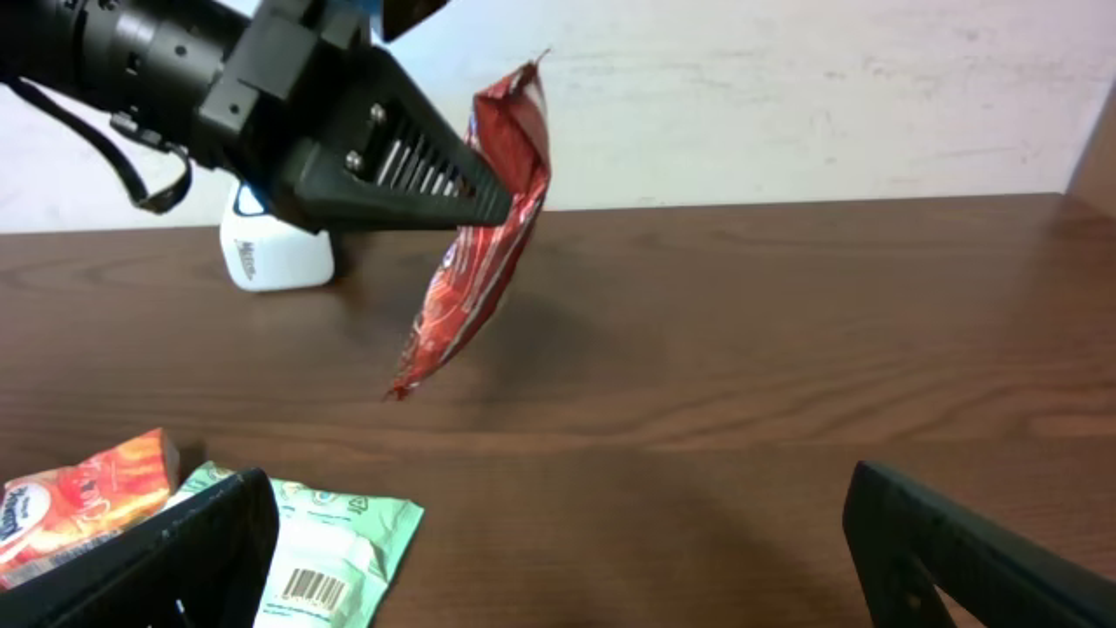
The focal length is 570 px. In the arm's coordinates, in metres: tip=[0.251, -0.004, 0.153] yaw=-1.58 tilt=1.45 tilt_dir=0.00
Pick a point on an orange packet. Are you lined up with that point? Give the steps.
Orange packet: pixel (72, 506)
Spot straight below the gripper: below the image
Gap right in the image ~ -0.239 m
Gap up in the image ~ 0.116 m
Image right, in the arm's axes = (cos(yaw), sin(yaw)) = (cos(-1.58), sin(-1.58)) = (-0.009, -1.000)
Image up, in the arm's axes = (-sin(yaw), cos(yaw)) = (1.000, -0.009)
Move = gap right * image right + gap up * image up = -0.239 * (-0.009, -1.000) + 0.116 * (1.000, -0.009) = (0.118, 0.238) m
Goal = tip + move = (0.251, -0.004) + (0.118, 0.238) = (0.369, 0.234) m
Length of the move = sqrt(0.118**2 + 0.238**2) = 0.266 m
Lined up (within 0.02 m)? 0.266 >= 0.02, so no
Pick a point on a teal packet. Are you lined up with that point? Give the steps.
Teal packet: pixel (346, 532)
Spot straight below the gripper: below the image
Gap right in the image ~ -0.103 m
Gap up in the image ~ 0.102 m
Image right, in the arm's axes = (cos(yaw), sin(yaw)) = (cos(-1.58), sin(-1.58)) = (-0.009, -1.000)
Image up, in the arm's axes = (-sin(yaw), cos(yaw)) = (1.000, -0.009)
Move = gap right * image right + gap up * image up = -0.103 * (-0.009, -1.000) + 0.102 * (1.000, -0.009) = (0.103, 0.102) m
Goal = tip + move = (0.251, -0.004) + (0.103, 0.102) = (0.354, 0.098) m
Length of the move = sqrt(0.103**2 + 0.102**2) = 0.145 m
Lined up (within 0.02 m)? 0.145 >= 0.02, so no
